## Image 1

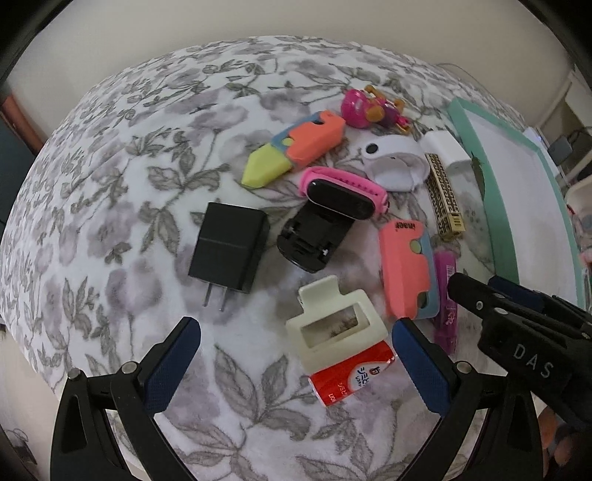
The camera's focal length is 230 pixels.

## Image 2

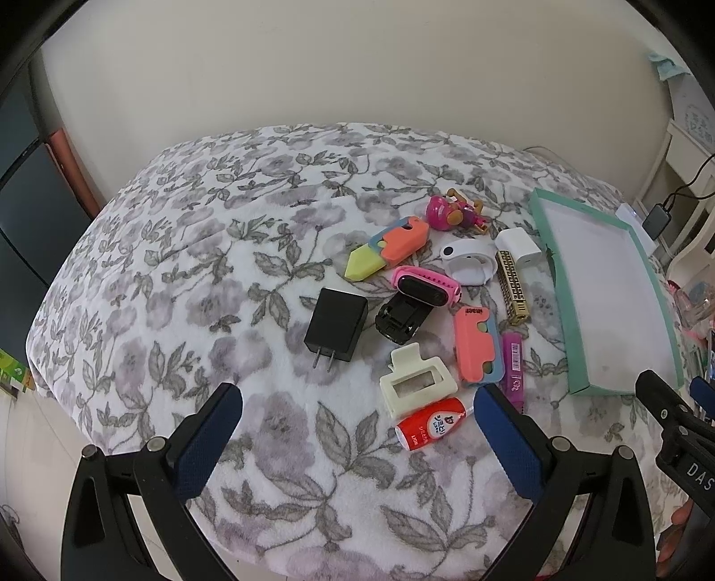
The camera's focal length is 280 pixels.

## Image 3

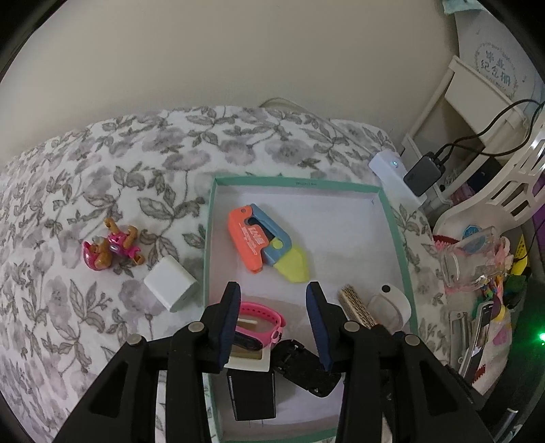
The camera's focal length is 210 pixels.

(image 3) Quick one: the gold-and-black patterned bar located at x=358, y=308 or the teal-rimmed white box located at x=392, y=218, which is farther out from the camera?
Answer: the teal-rimmed white box
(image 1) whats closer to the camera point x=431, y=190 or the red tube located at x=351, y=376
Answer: the red tube located at x=351, y=376
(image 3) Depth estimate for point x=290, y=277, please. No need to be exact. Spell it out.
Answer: twenty-one centimetres
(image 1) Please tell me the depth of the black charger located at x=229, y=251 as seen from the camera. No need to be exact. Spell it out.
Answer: thirteen centimetres
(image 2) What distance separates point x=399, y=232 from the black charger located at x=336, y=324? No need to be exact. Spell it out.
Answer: thirteen centimetres
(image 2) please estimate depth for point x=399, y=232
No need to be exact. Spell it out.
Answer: twenty-nine centimetres
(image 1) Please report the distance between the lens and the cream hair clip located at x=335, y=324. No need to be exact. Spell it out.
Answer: fifteen centimetres
